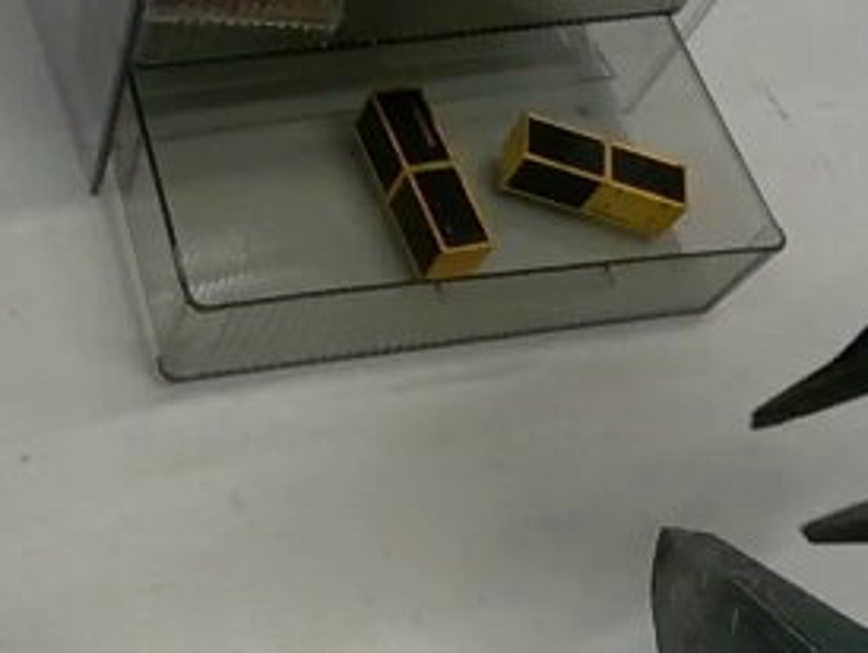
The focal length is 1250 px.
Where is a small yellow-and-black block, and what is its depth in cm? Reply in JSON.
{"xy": [555, 166], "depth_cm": 48.7}
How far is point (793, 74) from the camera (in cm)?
60.8
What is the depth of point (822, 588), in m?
0.47
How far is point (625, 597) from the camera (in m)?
0.44
